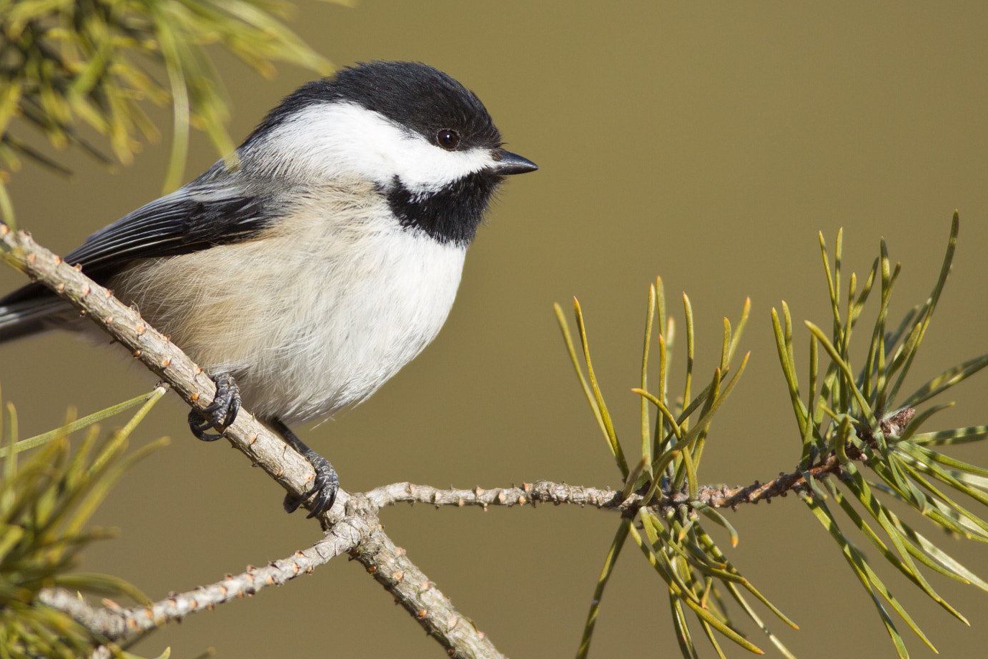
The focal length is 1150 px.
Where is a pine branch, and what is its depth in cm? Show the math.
Position in the image: (623, 501)
Opposite edges: (375, 505), (902, 429)
Size in the image = sqrt((902 - 375)**2 + (505 - 429)**2) = 532 px
True size ~ 9.6 cm
Depth = focal length * true size / size in the image = 1150 * 9.6 / 532 = 20.8 cm
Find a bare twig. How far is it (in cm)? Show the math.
Position in the image: (211, 593)
Opposite edges: (46, 605), (361, 540)
Size in the image = sqrt((361 - 46)**2 + (605 - 540)**2) = 322 px
True size ~ 4.8 cm
Depth = focal length * true size / size in the image = 1150 * 4.8 / 322 = 17.1 cm
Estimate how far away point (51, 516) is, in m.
0.148
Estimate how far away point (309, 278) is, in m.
0.294
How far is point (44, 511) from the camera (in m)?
0.148
